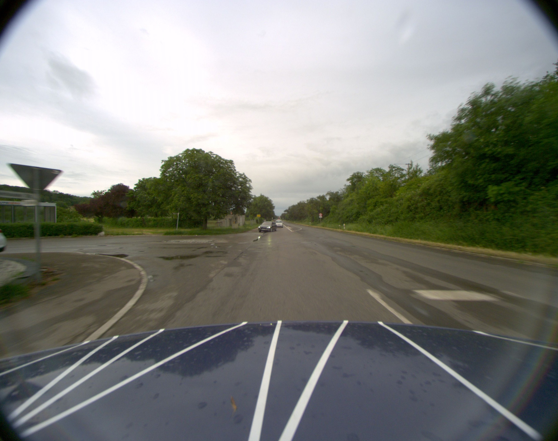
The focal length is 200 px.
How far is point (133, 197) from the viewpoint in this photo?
46.9m

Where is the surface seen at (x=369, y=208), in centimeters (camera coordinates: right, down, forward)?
(1315, -215, 2896)

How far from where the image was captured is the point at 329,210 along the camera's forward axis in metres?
52.6

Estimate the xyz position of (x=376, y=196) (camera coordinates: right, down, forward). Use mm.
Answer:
(13949, -3773, 28472)

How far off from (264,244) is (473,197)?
44.5ft

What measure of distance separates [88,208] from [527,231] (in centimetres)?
8095

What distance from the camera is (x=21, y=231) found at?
49.5ft

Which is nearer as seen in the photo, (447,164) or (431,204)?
(447,164)

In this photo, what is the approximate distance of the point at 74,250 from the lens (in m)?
11.3

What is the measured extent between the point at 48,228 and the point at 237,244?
1608 cm

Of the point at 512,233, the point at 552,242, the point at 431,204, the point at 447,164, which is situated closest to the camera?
the point at 552,242

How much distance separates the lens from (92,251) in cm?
1096

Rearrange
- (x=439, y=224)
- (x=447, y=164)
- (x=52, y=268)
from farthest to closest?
(x=439, y=224) → (x=447, y=164) → (x=52, y=268)

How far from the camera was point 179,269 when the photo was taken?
693 cm

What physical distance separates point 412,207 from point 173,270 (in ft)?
66.2

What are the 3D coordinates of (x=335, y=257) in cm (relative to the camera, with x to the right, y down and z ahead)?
(248, 153, 872)

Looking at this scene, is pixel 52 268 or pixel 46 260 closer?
pixel 52 268

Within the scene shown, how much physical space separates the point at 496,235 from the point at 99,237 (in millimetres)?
27872

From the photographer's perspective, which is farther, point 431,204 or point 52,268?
point 431,204

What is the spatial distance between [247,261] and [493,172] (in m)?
13.3

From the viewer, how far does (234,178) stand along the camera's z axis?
2208 cm

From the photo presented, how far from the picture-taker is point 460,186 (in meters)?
11.8

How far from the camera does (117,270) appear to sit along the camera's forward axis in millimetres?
6729
